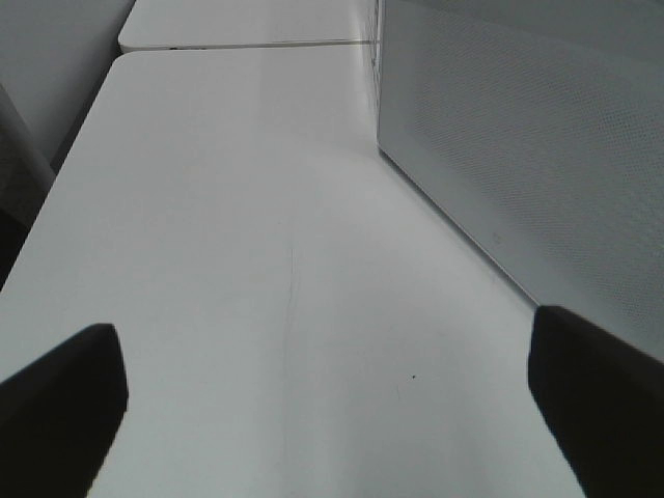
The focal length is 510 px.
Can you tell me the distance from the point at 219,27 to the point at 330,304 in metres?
0.489

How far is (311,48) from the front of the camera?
2.257 ft

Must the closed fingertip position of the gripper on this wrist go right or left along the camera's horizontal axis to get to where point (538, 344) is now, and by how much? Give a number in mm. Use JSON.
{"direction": "right", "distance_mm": 48}

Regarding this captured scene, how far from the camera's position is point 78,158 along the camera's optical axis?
1.845 ft

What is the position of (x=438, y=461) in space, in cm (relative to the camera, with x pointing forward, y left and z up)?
(34.4, -7.2, -15.6)

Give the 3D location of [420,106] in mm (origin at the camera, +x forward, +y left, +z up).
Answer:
(444, -78, 104)

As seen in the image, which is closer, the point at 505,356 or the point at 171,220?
the point at 505,356

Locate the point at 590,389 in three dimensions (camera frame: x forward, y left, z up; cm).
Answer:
(9.8, -5.0, -3.1)

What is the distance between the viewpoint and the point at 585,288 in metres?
0.355

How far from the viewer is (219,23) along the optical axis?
0.741 m

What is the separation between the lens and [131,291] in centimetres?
44.4

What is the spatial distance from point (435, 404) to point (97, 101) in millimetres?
526

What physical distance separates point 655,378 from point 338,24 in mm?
711

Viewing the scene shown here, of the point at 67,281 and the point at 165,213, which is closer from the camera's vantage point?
the point at 67,281

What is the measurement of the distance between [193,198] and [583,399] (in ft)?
1.501

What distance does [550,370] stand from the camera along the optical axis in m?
0.113

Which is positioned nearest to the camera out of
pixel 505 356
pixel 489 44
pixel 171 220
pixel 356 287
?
pixel 489 44

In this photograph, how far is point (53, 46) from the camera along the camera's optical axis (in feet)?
1.963

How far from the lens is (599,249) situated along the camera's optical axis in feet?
1.080

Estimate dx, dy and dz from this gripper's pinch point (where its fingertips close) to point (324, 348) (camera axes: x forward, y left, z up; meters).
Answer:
(0.280, 0.005, -0.064)

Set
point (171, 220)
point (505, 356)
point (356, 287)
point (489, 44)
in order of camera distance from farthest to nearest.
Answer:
point (171, 220) > point (356, 287) > point (505, 356) > point (489, 44)

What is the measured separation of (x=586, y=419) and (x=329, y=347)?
1.018 feet

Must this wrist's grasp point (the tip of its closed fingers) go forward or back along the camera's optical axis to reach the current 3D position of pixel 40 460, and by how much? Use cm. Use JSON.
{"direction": "back", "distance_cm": 3.2}

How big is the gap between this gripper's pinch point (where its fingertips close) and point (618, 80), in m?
0.241

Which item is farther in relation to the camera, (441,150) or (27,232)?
(27,232)

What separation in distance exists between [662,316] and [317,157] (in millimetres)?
344

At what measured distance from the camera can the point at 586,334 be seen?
10.3 cm
